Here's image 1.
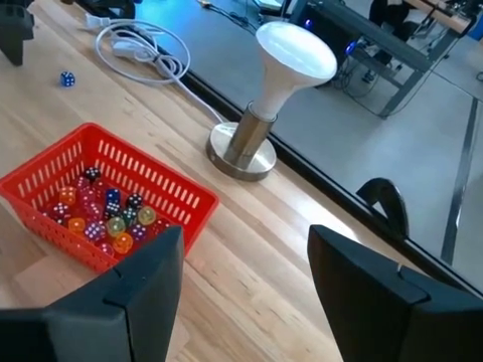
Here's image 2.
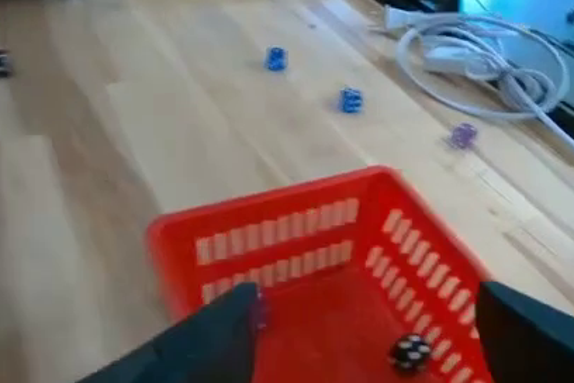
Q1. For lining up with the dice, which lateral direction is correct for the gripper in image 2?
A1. right

